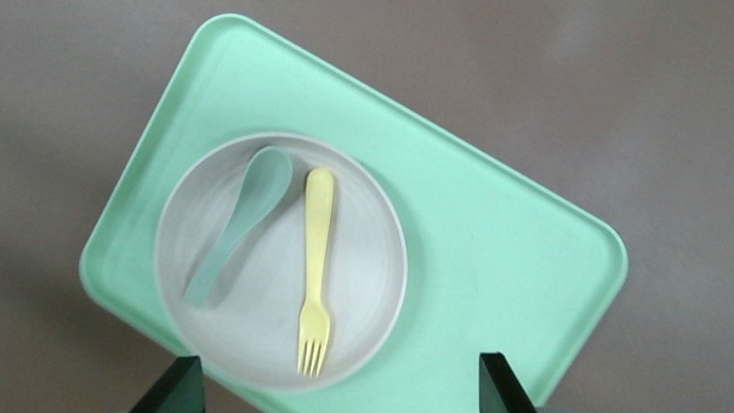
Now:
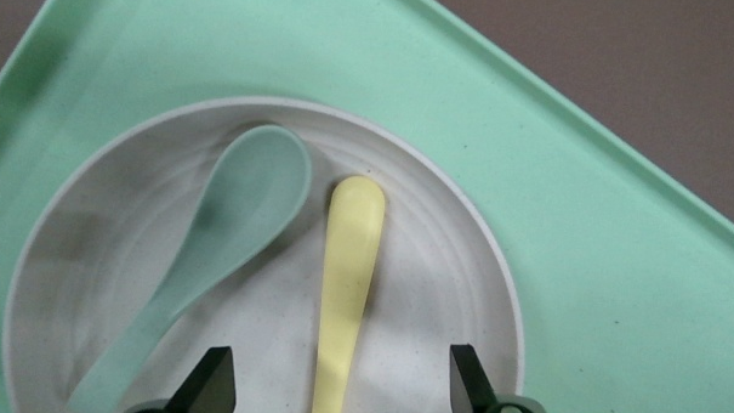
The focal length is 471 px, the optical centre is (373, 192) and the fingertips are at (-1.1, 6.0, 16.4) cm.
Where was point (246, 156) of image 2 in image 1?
[260, 164]
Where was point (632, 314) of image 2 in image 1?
[480, 231]
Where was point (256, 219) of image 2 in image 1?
[268, 196]
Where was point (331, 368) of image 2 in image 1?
[314, 271]
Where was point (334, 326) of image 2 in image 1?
[313, 247]
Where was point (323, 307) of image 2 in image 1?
[307, 238]
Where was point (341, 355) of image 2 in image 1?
[318, 264]
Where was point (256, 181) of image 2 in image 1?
[266, 176]
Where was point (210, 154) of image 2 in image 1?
[244, 164]
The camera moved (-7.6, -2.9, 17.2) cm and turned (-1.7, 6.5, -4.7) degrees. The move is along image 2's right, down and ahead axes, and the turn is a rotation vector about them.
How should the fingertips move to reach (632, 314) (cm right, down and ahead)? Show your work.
Match in image 1: (480, 231)
Lens distortion: small
Without the rotation = (480, 231) rotated by (1.7, -6.5, 4.7) degrees = (422, 223)
Parallax in x = 422 - 632 = -210 px
Pixels from centre = 422 - 373 = 49 px
Depth = (focal length * move right - pixels from centre * move ahead) / parallax = (471 * (-7.6) - 49 * 17.2) / (-210) = (-3579.6 - 842.8) / (-210) = -4422.4 / (-210) = 21.1 cm
Right of the camera ~ 11.8 cm
Down from the camera ~ 5.5 cm
Offset = (right, down, depth) - fingertips = (11.8, 5.5, 21.1) - (-1.1, 6.0, 16.4) = (12.9, -0.5, 4.7) cm
Between the fingers? no
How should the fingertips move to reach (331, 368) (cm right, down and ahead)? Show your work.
Match in image 1: (314, 271)
Lens distortion: small
Without the rotation = (314, 271) rotated by (1.7, -6.5, 4.7) degrees = (253, 251)
Parallax in y = 251 - 368 = -117 px
Pixels from centre = 251 - 192 = 59 px
Depth = (focal length * move down - pixels from centre * move ahead) / parallax = (471 * (-2.9) - 59 * 17.2) / (-117) = (-1365.9 - 1014.8) / (-117) = -2380.7 / (-117) = 20.3 cm
Right of the camera = (x - centre x) * depth / focal length = (331 - 373) * 20.3 / 471 = -1.8 cm
Down from the camera = (y - centre y) * depth / focal length = (368 - 192) * 20.3 / 471 = 7.6 cm
Offset = (right, down, depth) - fingertips = (-1.8, 7.6, 20.3) - (-1.1, 6.0, 16.4) = (-0.7, 1.6, 3.9) cm
Between the fingers? no
